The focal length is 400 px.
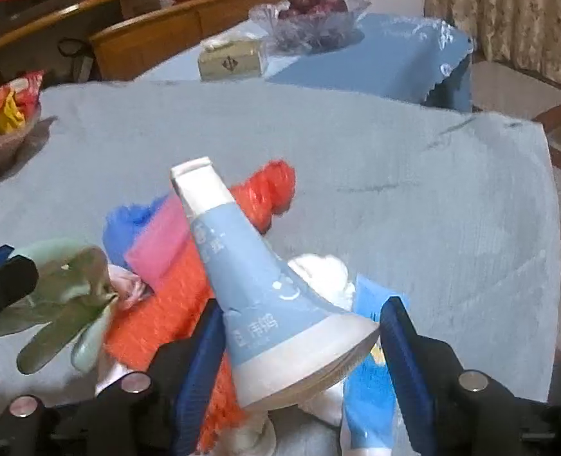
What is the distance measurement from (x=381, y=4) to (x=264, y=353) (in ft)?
8.022

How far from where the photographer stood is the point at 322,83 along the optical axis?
617mm

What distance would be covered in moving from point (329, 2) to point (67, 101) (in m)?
0.626

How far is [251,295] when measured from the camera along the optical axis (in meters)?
0.110

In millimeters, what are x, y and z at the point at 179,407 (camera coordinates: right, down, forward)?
(-22, 39, 79)

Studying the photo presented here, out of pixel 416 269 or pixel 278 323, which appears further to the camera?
pixel 416 269

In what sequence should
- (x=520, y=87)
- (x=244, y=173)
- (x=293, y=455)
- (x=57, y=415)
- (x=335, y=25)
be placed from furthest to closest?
1. (x=520, y=87)
2. (x=335, y=25)
3. (x=244, y=173)
4. (x=293, y=455)
5. (x=57, y=415)

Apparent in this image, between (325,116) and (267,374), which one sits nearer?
(267,374)

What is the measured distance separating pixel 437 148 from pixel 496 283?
0.199 meters

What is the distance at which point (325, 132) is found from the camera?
1.564ft

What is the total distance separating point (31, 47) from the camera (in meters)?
1.293

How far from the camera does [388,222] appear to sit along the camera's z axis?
341mm

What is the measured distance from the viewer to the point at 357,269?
30.8 cm

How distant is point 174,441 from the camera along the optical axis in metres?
0.071

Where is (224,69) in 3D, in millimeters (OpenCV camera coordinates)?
(-102, -281, 661)

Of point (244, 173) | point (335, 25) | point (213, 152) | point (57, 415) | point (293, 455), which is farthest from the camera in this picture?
point (335, 25)

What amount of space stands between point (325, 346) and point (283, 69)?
26.51 inches

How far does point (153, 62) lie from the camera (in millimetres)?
1274

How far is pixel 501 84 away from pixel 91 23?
1.930 metres

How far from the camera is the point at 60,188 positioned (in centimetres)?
49.6

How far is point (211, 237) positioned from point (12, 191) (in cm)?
57.4

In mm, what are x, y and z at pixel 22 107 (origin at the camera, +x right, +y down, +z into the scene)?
(-486, -215, 601)

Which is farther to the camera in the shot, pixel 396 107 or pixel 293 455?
pixel 396 107
